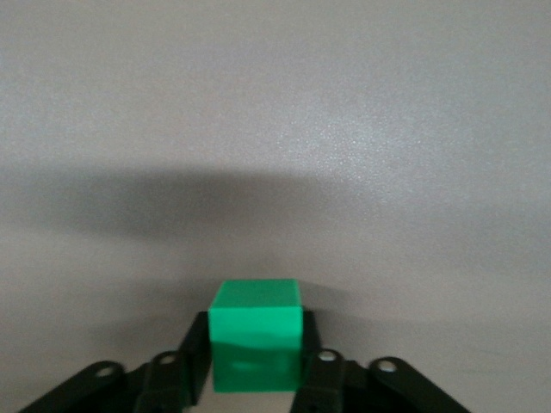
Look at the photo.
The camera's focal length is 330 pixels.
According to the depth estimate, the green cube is 0.126 m from the camera.
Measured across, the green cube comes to 0.036 m.
